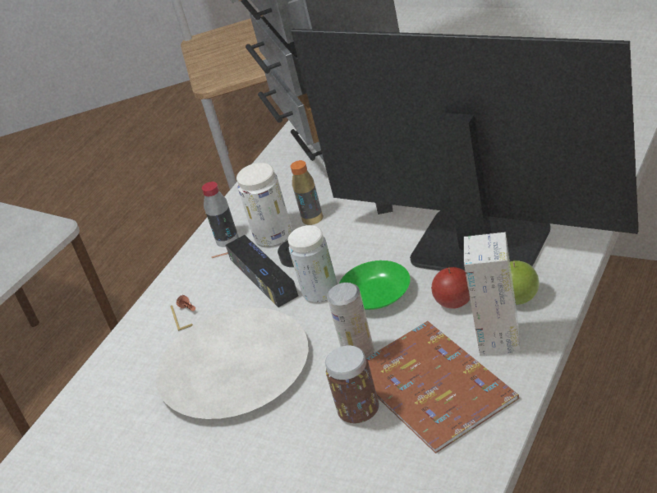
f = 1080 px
how far away is the box @ (262, 270) from the camera in this shot
(Unit: cm) Roughly is fine. Reply in plain English.
Measured from the camera, the box @ (262, 270) is 194 cm away.
Give me the depth of the bottle @ (218, 214). (Unit: cm) Roughly is fine. Reply in plain English.
The camera sees the bottle @ (218, 214) at a depth of 204 cm.
If you stretched a string from the jar @ (351, 384) straight to the box @ (262, 270), how long would it be? (Unit: cm) Roughly is fine. Reply in plain English.
As the crow flies, the jar @ (351, 384) to the box @ (262, 270) is 41 cm.
What's the distance to the point at (319, 218) from the camera position? (Unit: cm) Roughly is fine. Reply in plain English.
From the viewpoint of this photo, the point at (319, 218) is 209 cm away.
